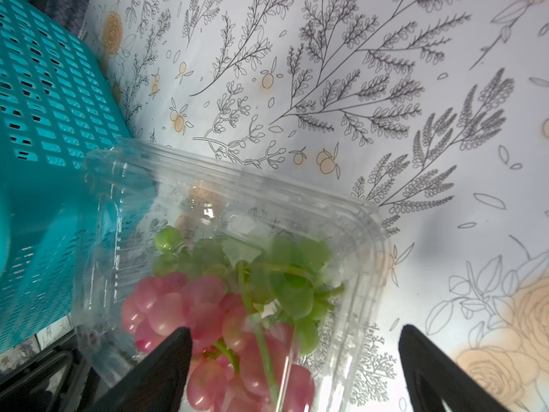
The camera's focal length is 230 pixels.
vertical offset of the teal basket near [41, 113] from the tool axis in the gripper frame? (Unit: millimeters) up by 71 millimeters
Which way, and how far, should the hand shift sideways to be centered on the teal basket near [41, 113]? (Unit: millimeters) left by 174 millimeters
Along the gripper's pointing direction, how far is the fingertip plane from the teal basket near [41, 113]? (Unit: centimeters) approximately 10.4 centimeters
